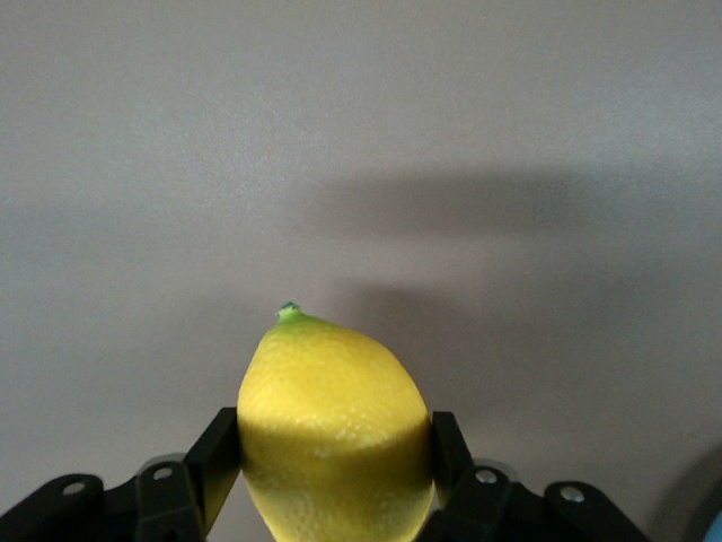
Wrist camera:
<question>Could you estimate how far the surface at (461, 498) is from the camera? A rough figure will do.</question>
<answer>Looking through the camera, the surface at (461, 498) is about 0.10 m away.</answer>
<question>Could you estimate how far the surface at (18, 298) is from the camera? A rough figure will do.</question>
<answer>Looking through the camera, the surface at (18, 298) is about 0.23 m away.</answer>
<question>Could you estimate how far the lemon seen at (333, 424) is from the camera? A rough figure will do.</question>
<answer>Looking through the camera, the lemon seen at (333, 424) is about 0.13 m away.</answer>
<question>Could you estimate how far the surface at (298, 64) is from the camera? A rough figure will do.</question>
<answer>Looking through the camera, the surface at (298, 64) is about 0.21 m away.</answer>
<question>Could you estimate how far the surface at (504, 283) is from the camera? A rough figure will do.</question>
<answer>Looking through the camera, the surface at (504, 283) is about 0.22 m away.</answer>
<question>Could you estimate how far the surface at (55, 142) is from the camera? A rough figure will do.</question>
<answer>Looking through the camera, the surface at (55, 142) is about 0.22 m away.</answer>
